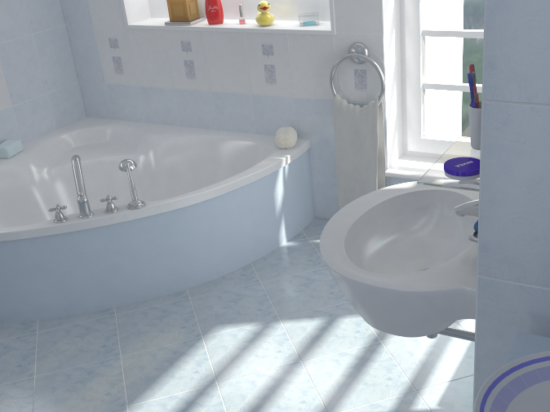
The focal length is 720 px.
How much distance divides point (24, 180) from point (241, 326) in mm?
1579

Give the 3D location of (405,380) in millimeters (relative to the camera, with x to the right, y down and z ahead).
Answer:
(480, 641, 2607)

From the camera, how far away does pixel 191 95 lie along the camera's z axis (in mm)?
4059

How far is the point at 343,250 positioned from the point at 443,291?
1.03 feet

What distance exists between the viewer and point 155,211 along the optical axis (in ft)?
10.5

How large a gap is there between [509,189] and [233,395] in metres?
1.69

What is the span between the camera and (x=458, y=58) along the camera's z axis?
3409mm

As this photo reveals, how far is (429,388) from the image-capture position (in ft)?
8.36

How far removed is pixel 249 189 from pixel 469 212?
1.78 meters

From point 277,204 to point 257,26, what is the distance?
0.91 metres

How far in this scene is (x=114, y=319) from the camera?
3.21 meters

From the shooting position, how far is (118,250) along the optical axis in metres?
3.21

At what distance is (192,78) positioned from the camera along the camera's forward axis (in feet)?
13.1

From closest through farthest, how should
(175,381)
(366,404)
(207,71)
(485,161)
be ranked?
(485,161) < (366,404) < (175,381) < (207,71)

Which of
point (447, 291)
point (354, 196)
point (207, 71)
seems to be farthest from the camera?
point (207, 71)

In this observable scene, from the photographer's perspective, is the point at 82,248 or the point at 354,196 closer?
the point at 82,248

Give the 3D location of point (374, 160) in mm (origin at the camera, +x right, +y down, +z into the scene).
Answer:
(490, -224, 3533)

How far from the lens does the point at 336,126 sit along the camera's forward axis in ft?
11.7

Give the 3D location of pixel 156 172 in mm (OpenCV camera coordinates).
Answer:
(-649, -182, 4042)

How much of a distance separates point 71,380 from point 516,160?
85.3 inches

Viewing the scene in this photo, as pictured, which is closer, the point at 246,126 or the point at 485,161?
the point at 485,161

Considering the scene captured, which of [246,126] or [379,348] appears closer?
[379,348]

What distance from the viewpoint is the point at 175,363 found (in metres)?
2.86
